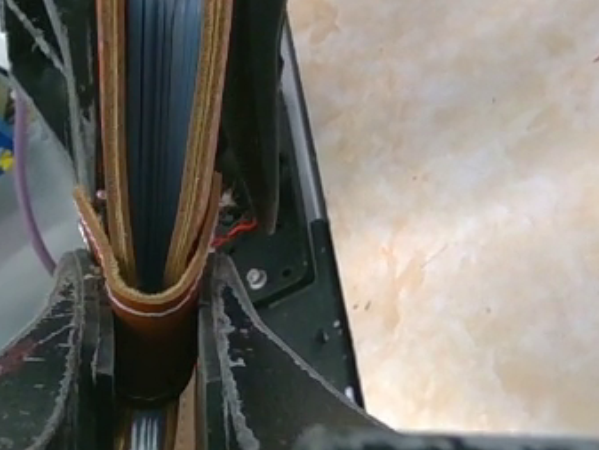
> How far does the camera sit from the point at column 431, row 31?
55.6 cm.
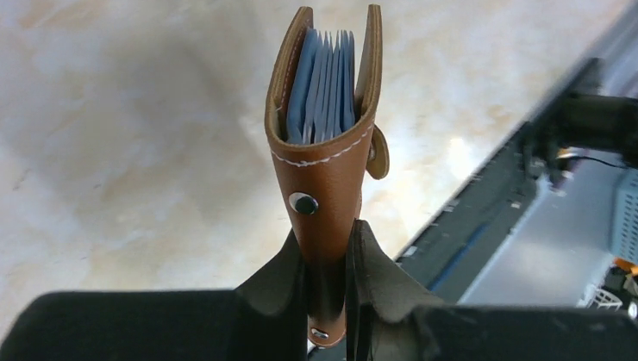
> How far does the camera sit from the point at column 251, row 68?
18.9 cm.
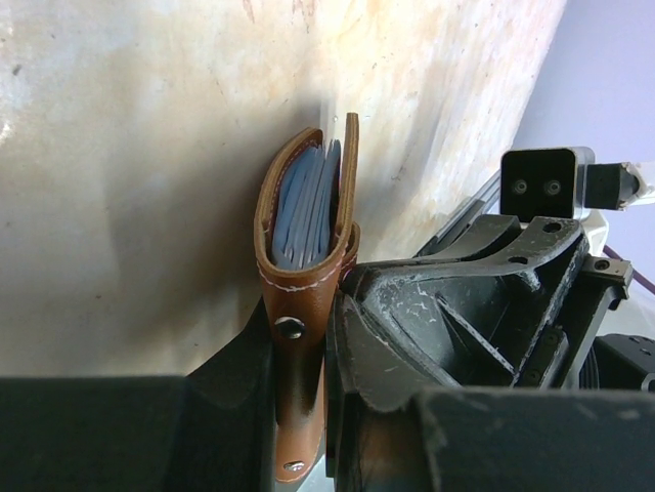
> How far does the camera sit from the point at column 578, row 209?
24.2 cm.
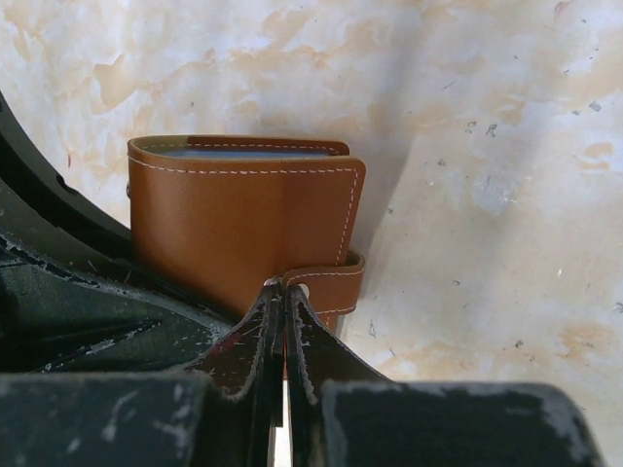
> How far does the camera sit from the point at column 83, row 225?
13.6 cm.
